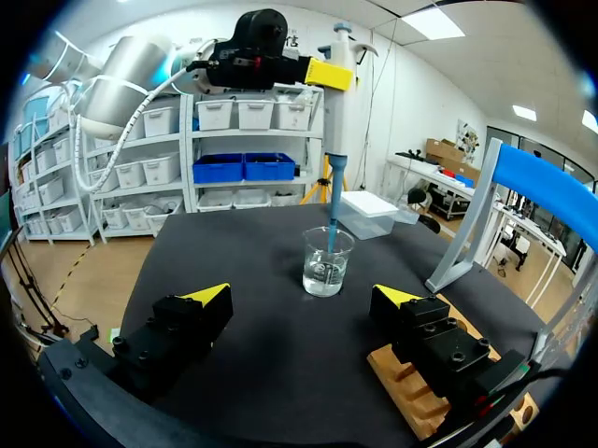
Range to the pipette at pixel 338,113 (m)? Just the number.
0.168

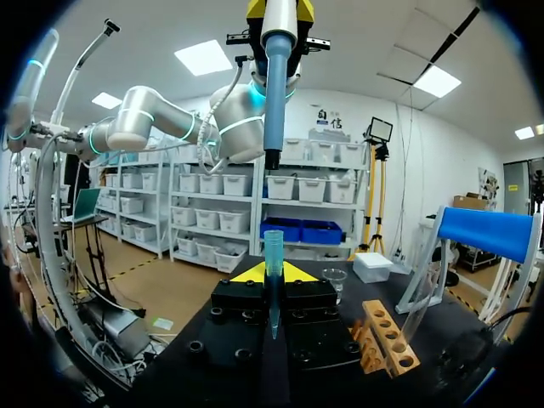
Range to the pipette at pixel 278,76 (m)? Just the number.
0.082

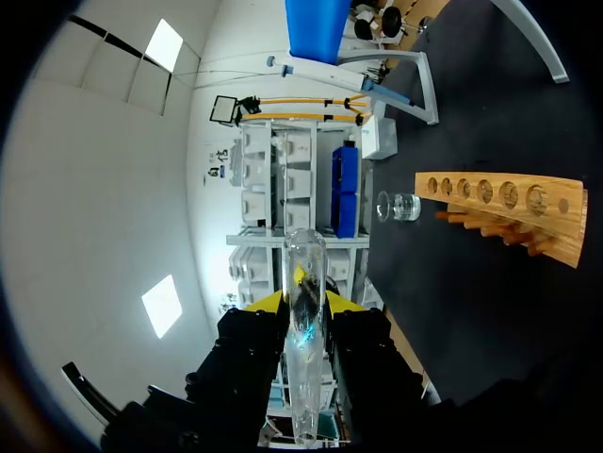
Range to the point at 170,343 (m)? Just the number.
1.706

